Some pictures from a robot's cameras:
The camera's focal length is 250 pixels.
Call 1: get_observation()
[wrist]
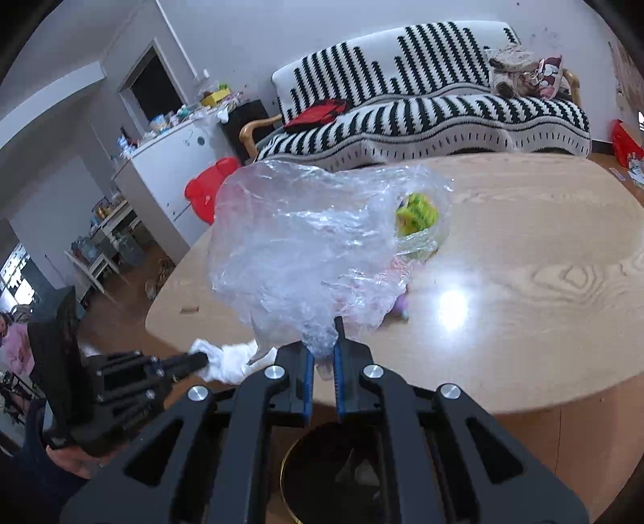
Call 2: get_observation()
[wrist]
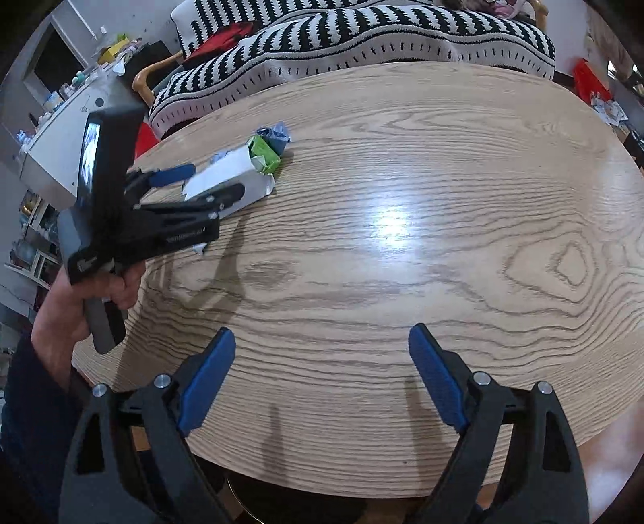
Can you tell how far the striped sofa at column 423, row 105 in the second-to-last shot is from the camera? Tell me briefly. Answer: Approximately 0.804 m.
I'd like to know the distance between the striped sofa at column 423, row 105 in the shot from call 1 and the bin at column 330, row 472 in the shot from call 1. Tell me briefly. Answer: Best guess: 1.267 m.
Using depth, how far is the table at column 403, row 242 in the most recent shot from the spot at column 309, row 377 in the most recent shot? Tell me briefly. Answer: ~0.117 m
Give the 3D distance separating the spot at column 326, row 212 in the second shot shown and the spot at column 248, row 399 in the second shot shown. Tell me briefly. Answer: I'd say 0.163 m.
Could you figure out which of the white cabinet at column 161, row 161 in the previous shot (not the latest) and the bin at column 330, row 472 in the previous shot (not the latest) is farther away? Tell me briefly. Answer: My answer is the white cabinet.
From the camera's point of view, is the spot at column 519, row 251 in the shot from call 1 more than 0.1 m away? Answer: yes
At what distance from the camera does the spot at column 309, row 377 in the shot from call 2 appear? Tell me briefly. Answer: About 0.155 m from the camera.
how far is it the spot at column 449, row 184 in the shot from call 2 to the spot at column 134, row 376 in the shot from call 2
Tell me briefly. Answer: About 0.377 m.
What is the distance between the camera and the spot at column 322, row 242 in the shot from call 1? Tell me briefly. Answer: Roughly 0.106 m.
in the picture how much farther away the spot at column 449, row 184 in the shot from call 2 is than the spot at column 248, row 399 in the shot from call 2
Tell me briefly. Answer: Roughly 0.025 m farther from the camera.
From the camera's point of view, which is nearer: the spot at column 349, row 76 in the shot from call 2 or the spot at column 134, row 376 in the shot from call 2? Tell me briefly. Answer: Looks like the spot at column 134, row 376 in the shot from call 2.
